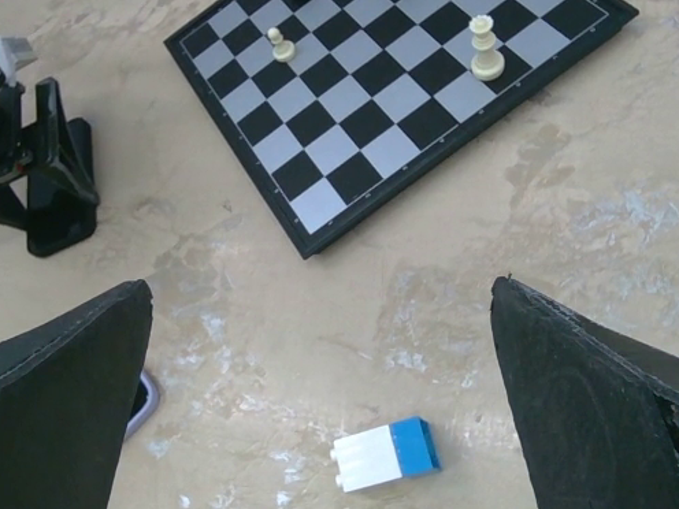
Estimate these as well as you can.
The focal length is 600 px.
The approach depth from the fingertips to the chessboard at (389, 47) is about 37.7 centimeters.
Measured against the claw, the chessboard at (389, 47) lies right.
